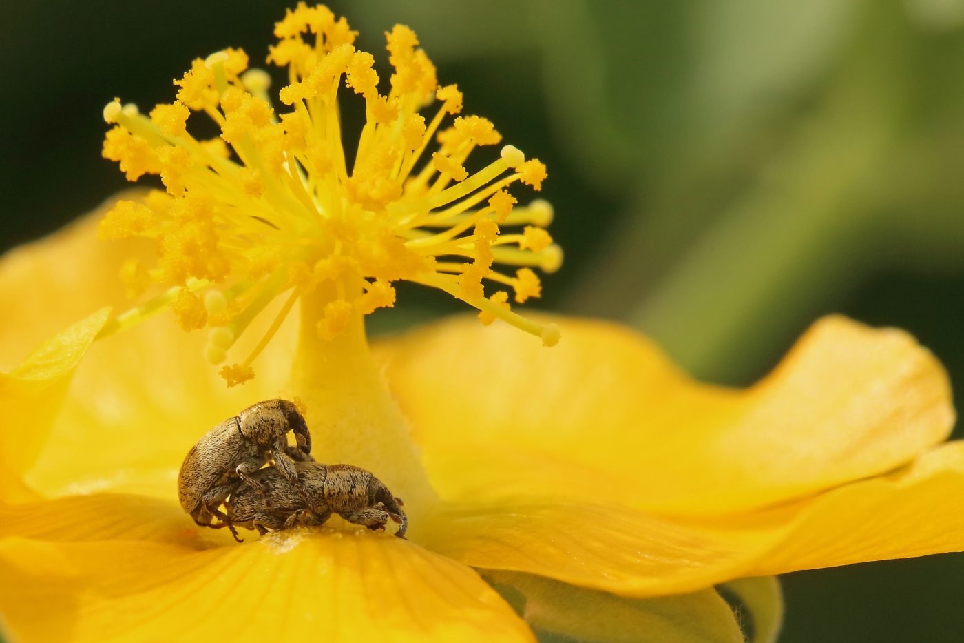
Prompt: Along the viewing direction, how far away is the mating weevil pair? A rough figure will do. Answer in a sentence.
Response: I'd say 4 cm.

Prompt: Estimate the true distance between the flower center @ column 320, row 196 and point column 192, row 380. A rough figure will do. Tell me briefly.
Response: Straight line: 1 cm.

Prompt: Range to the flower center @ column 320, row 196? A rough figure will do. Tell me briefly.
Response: Roughly 5 cm.

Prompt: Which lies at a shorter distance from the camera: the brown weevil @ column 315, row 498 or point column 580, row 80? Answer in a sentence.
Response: The brown weevil @ column 315, row 498 is the nearer one.

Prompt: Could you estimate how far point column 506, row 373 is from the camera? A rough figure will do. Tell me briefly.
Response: Somewhere near 6 cm.

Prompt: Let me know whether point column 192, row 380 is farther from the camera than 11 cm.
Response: No

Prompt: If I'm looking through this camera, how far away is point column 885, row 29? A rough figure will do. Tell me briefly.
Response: Looks like 7 cm.

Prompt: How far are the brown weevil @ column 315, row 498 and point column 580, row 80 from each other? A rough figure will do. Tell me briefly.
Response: 3 cm or so.

